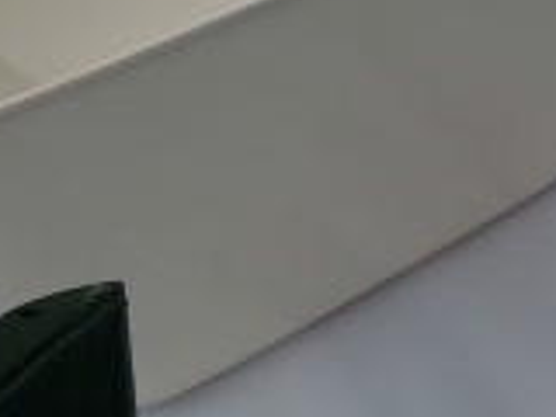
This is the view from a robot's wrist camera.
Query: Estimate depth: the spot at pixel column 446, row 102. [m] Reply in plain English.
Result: About 0.241 m from the camera.
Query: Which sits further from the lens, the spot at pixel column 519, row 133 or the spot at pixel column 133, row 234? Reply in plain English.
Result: The spot at pixel column 519, row 133 sits farther back.
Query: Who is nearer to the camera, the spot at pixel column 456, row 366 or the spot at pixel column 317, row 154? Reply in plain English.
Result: the spot at pixel column 317, row 154
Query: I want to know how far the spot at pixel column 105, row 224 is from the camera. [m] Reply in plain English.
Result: 0.215 m from the camera.
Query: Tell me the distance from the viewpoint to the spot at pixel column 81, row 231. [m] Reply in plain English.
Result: The camera is 0.213 m from the spot at pixel column 81, row 231.
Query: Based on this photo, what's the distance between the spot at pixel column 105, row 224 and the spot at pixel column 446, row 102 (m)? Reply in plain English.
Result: Just about 0.110 m.
